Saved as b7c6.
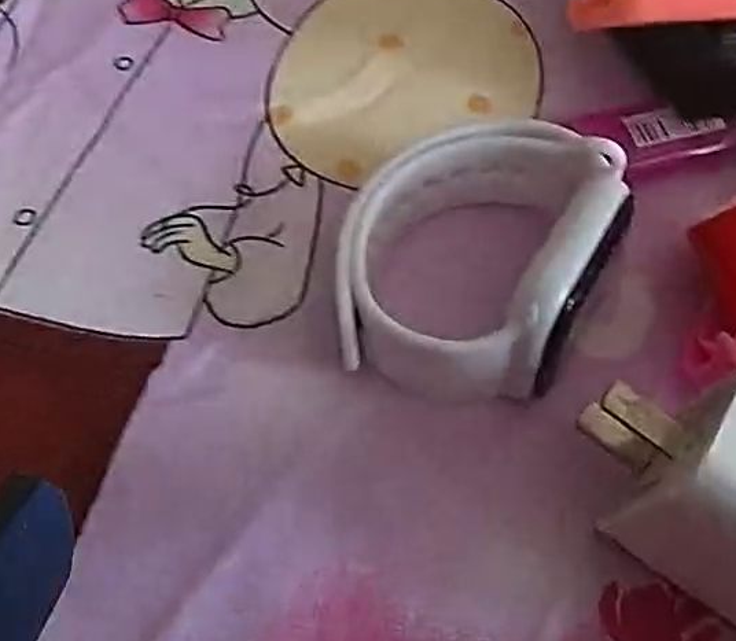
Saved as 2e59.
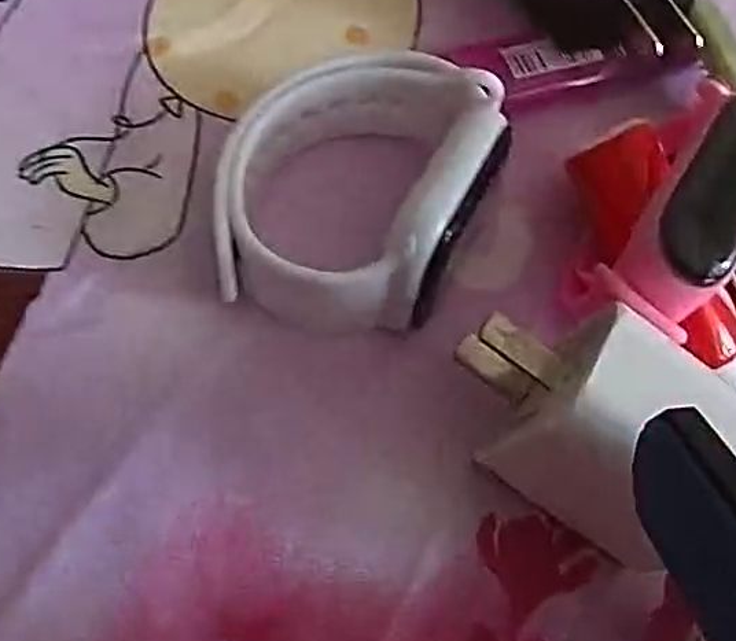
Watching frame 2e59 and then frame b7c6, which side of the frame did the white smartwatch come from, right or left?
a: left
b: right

a: left

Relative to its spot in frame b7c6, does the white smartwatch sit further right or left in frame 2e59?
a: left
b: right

a: left

